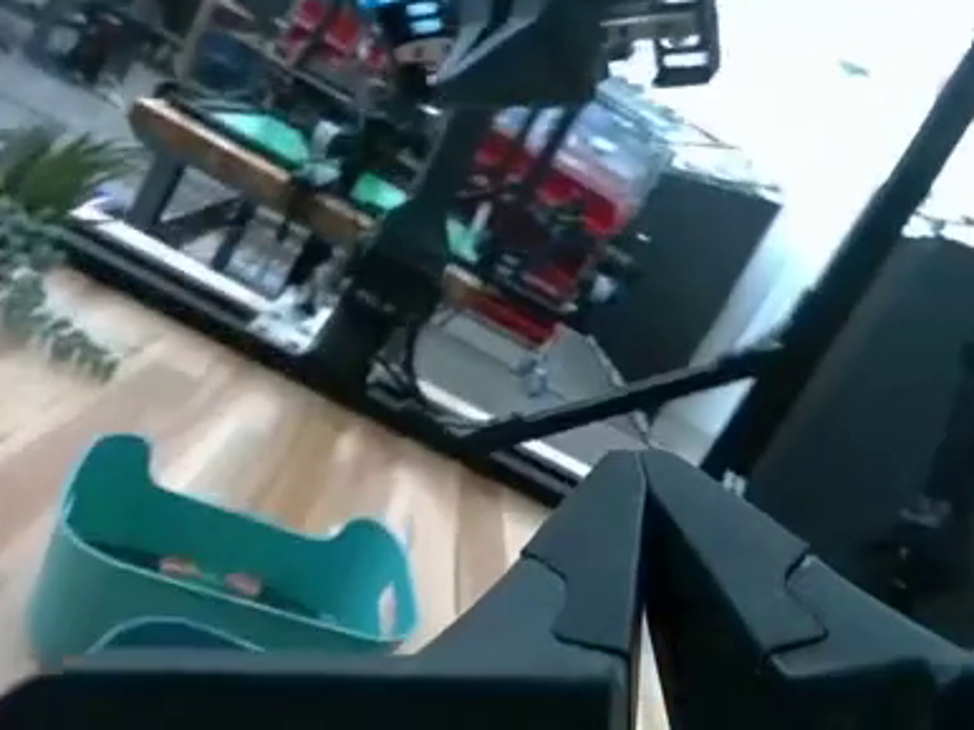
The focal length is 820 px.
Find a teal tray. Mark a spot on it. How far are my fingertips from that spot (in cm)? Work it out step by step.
Where the fingertips would meet: at (649, 492), depth ≈ 11.0 cm
Teal tray: at (334, 572), depth ≈ 42.1 cm
Forward = object depth − fingertip depth = 42.1 − 11.0 = 31.1 cm
Right of the fingertips ≈ -13.3 cm
Down from the fingertips ≈ 9.6 cm
Distance = √(forward² + right² + down²) = √(31.1² + (-13.3)² + 9.6²) = 35.2 cm
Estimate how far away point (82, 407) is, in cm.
49.0
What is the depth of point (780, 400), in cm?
76.7
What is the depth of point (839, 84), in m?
3.571
